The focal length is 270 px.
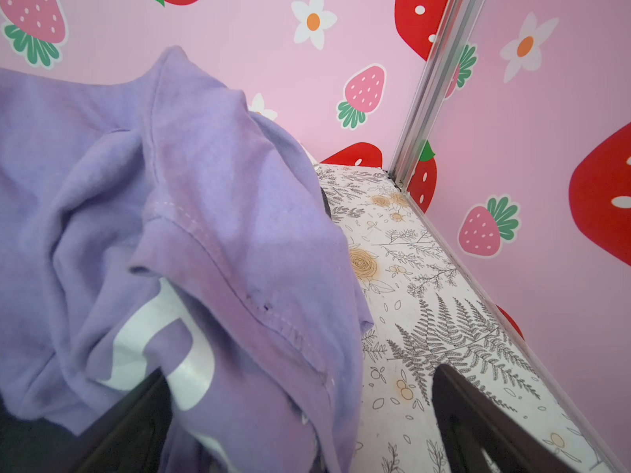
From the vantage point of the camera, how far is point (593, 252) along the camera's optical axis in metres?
0.250

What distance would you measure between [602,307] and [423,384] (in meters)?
0.179

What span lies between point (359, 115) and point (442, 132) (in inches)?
5.38

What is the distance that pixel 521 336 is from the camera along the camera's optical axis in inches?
12.42

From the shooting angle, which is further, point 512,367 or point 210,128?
point 512,367

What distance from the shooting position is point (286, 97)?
417 millimetres

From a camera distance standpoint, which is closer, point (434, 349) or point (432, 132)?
point (434, 349)

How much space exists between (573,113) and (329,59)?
299 mm

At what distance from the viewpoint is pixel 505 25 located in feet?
1.082

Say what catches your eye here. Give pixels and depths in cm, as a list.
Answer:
- lavender cloth (93, 184): 11.1 cm

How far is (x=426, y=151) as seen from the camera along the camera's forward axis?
0.475m

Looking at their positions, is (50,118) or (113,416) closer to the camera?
(113,416)

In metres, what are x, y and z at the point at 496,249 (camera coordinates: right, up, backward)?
(0.227, -0.015, -0.345)

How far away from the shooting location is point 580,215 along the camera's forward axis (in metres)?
0.258

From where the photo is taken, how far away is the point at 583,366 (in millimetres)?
260

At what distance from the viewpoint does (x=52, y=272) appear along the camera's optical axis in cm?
10.3

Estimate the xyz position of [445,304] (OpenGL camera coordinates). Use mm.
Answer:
(130, -64, -275)

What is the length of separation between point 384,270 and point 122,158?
0.250m
